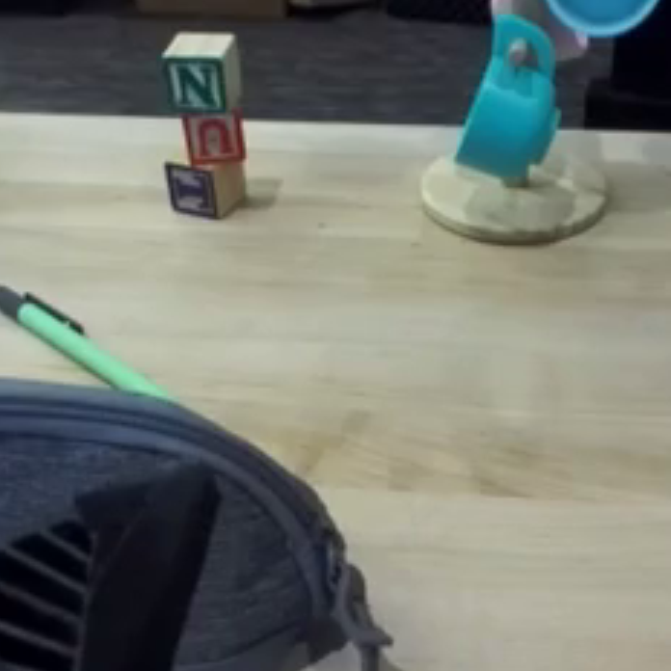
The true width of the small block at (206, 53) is 36 mm.
